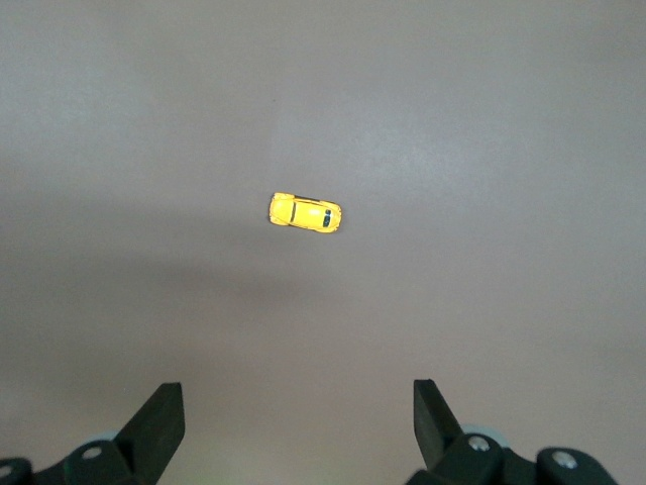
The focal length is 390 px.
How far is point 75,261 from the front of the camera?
60.9 centimetres

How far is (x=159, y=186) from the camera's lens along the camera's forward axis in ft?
1.938

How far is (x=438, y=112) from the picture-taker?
56.9 cm

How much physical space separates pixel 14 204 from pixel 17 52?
224mm

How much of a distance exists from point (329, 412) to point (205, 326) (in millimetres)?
247

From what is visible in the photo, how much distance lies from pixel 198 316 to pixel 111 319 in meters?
0.141

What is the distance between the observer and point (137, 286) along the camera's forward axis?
0.613 metres

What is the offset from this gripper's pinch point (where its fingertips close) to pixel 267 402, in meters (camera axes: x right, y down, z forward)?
(-0.084, 0.201, 0.476)

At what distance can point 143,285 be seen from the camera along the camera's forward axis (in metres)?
0.613

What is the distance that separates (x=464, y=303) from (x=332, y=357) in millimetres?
226

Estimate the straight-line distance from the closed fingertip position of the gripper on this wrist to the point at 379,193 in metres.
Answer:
0.455

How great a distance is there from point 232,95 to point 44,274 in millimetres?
409

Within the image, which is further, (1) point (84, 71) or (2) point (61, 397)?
(2) point (61, 397)

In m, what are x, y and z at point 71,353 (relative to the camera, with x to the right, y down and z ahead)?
(-0.416, 0.178, 0.632)

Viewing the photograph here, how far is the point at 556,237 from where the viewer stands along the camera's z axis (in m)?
0.593

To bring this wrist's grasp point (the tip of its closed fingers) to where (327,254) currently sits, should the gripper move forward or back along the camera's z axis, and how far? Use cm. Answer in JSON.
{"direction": "forward", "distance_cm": 44.0}

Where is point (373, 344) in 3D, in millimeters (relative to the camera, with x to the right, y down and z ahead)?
(77, 159, 623)

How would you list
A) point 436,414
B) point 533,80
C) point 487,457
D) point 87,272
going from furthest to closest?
point 87,272, point 533,80, point 436,414, point 487,457

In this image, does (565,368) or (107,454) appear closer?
(107,454)

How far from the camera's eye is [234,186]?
1.933 feet

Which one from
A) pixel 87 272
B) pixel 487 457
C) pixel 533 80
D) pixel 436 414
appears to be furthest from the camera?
pixel 87 272

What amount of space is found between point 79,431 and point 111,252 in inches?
12.60

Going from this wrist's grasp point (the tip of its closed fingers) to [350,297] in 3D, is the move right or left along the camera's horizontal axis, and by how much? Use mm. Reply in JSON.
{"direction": "right", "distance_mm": 50}

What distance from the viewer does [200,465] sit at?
2.173 feet

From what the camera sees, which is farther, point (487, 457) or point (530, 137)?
point (530, 137)

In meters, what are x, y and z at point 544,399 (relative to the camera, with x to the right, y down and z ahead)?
(0.357, 0.254, 0.631)

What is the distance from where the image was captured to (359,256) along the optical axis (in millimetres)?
603
